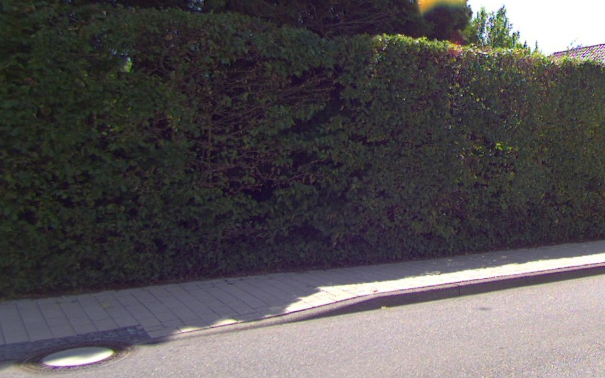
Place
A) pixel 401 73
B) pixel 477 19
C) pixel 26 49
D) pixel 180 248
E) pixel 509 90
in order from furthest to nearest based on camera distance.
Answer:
pixel 477 19 > pixel 509 90 > pixel 401 73 > pixel 180 248 > pixel 26 49

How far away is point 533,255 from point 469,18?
5.32 metres

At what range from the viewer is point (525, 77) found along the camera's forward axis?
9081mm

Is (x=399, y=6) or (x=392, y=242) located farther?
(x=399, y=6)

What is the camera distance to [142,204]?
729cm

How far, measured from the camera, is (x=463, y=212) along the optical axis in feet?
29.3

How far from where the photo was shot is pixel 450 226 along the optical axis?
900 centimetres

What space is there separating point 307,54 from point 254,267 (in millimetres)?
2464

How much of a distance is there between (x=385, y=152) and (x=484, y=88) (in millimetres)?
1786

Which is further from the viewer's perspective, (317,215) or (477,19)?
(477,19)

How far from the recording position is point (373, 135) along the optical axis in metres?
8.04

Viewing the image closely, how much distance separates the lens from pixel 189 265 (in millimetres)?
7581

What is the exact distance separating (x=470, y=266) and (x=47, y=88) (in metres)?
4.69

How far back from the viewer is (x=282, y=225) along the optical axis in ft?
27.7

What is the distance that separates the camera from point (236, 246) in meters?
7.80

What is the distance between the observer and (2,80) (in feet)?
21.9

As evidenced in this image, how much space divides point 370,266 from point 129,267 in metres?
2.69

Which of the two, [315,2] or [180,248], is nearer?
[180,248]

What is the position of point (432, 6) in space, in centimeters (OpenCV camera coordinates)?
(199, -271, 980)

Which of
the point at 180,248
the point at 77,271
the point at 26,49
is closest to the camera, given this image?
the point at 26,49

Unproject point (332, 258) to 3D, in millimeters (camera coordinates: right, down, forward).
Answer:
(398, 819, 8188)

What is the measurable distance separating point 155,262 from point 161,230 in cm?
33

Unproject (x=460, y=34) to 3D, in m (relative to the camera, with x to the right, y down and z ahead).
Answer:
(2.65, -2.51, 10.63)
